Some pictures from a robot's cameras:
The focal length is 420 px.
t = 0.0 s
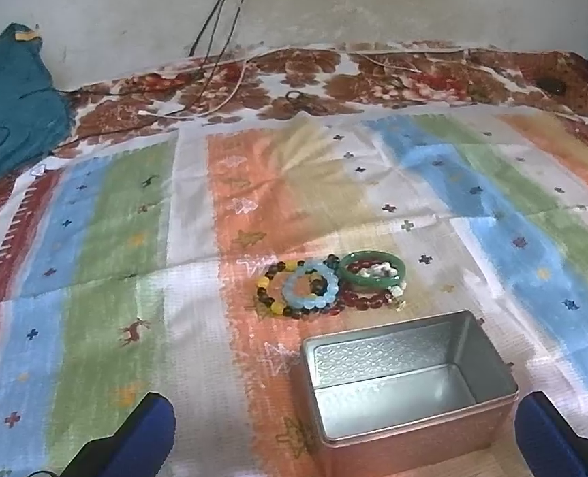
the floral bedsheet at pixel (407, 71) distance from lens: 1003 millimeters
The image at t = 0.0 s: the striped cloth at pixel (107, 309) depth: 415 millimeters
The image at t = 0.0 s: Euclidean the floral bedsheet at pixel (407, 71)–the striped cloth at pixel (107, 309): 918 millimeters
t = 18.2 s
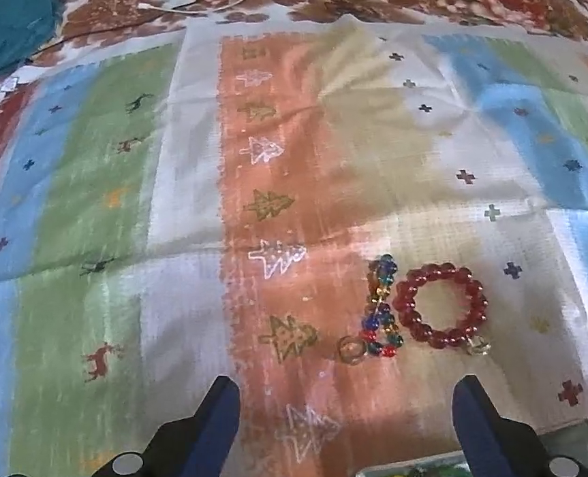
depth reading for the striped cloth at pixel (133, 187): 373 millimeters
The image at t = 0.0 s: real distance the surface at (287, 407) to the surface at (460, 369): 151 millimeters
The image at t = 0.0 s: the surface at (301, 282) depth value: 449 millimeters
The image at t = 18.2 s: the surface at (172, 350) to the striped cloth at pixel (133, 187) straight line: 173 millimeters
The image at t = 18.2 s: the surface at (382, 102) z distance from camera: 453 millimeters
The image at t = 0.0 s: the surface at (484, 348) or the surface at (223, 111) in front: the surface at (484, 348)
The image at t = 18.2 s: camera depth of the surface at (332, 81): 481 millimeters
